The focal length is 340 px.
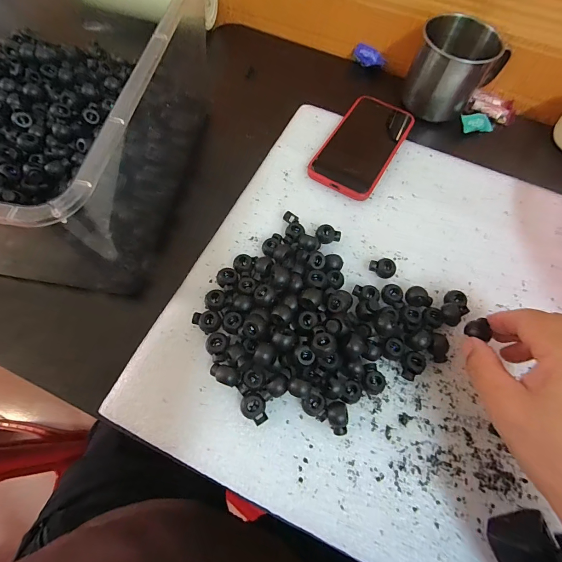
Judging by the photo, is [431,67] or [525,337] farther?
[431,67]

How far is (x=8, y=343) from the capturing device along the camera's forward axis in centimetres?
27.6

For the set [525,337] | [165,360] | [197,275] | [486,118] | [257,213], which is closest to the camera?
[525,337]

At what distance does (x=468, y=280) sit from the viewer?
0.306 m

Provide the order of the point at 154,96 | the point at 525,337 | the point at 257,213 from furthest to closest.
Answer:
the point at 154,96
the point at 257,213
the point at 525,337

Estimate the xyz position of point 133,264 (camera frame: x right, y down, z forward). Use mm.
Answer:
(-128, -15, 294)

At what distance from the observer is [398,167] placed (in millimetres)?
360

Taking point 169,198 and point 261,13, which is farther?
point 261,13

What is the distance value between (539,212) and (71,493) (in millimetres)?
581

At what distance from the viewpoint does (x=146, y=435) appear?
24.5 centimetres

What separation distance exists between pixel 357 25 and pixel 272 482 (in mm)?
513

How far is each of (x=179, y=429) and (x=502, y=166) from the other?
473mm

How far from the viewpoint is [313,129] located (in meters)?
0.377

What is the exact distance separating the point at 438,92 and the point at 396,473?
0.389 metres

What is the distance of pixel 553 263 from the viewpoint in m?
0.319

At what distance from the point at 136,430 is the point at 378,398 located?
182mm

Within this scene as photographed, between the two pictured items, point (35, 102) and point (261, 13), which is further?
point (261, 13)

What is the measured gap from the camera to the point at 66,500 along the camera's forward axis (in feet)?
1.211

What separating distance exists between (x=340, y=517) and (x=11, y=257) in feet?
1.107

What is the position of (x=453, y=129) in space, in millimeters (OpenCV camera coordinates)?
(213, -187, 417)

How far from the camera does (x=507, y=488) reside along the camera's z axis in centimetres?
23.5

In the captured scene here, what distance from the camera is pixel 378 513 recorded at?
225mm

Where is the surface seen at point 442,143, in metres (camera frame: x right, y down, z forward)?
(0.206, -0.175, 0.430)
